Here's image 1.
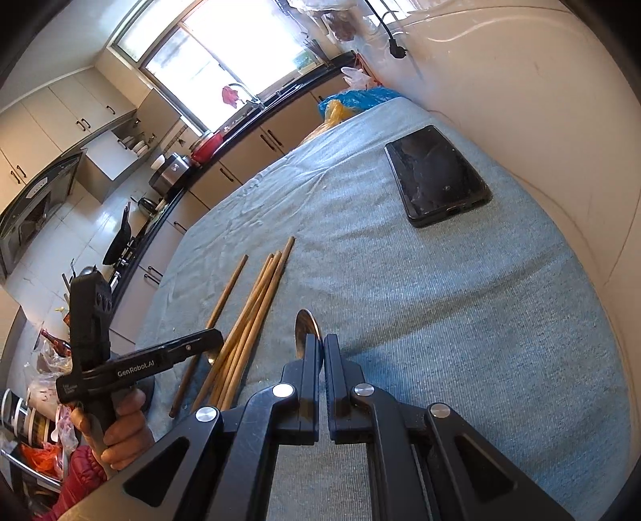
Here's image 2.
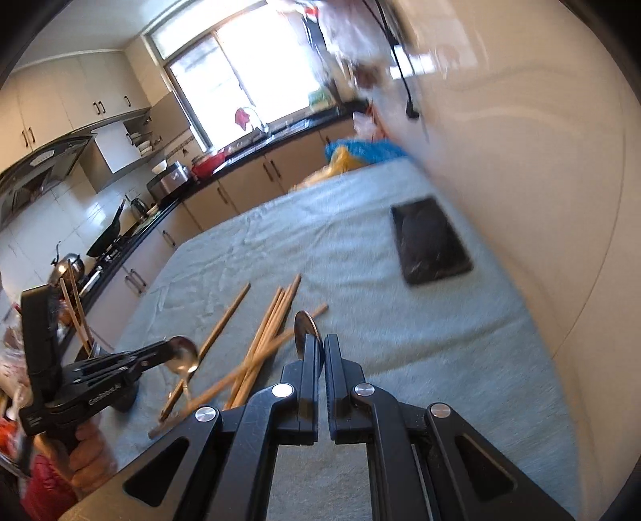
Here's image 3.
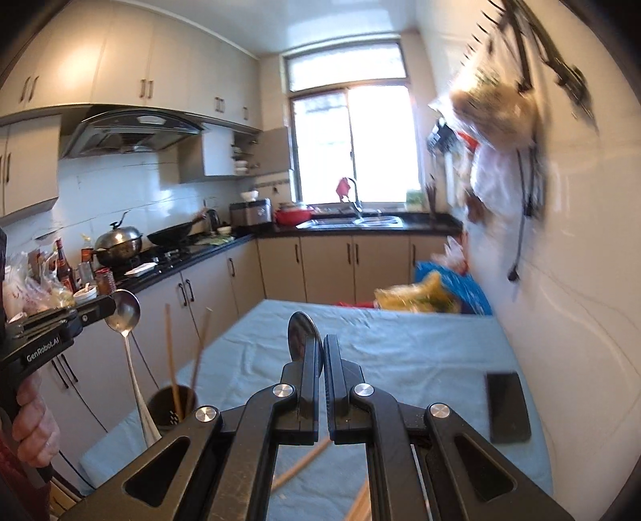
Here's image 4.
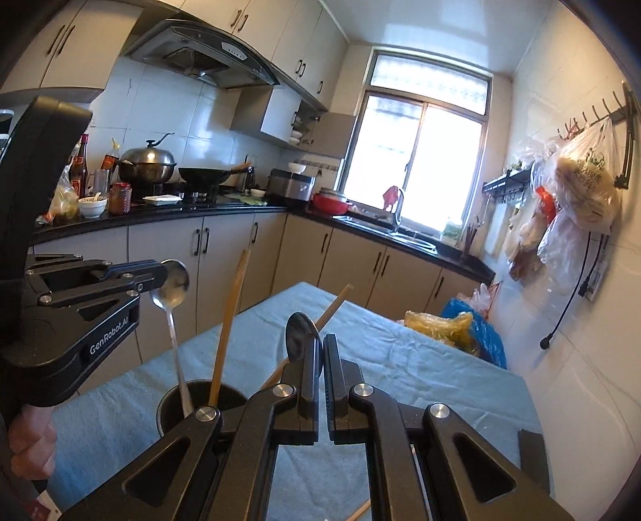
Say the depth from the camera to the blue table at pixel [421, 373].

It's roughly 427 mm from the lens.

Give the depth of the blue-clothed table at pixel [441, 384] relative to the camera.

Approximately 400 mm.

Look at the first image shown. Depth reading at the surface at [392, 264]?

I'd say 185 mm.

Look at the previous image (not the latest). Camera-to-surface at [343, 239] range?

The surface at [343, 239] sits about 1581 mm away.

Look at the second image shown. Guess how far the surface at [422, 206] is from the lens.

Depth: 321 mm.

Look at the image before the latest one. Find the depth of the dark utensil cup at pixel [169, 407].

271 mm.

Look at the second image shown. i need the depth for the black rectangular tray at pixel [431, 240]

About 265 mm from the camera.

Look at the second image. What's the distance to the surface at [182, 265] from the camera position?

Depth: 562 mm.

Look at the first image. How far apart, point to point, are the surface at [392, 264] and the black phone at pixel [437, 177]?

It comes to 100 mm.

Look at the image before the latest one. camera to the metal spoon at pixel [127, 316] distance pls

The camera is 183 mm from the metal spoon at pixel [127, 316].

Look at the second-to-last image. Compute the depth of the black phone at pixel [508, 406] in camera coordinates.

The camera is 273 mm from the black phone at pixel [508, 406].

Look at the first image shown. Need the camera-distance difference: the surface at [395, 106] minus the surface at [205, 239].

Depth difference is -144 mm.

